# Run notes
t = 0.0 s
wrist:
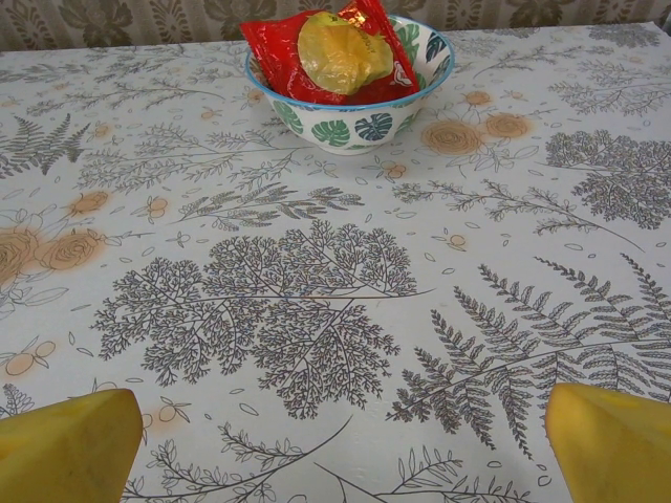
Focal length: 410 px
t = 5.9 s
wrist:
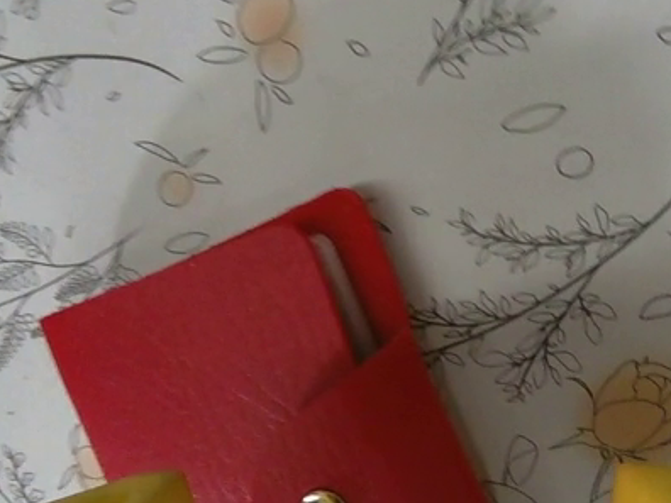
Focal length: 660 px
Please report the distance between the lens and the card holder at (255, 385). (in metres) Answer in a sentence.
The card holder at (255, 385) sits about 0.129 m away.
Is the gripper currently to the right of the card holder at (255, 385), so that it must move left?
yes
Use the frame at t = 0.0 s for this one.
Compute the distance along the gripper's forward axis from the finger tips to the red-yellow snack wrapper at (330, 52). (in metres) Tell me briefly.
0.203 m ahead.
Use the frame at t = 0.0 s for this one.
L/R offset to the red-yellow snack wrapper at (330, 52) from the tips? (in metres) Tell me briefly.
Something like 0.004 m to the left.
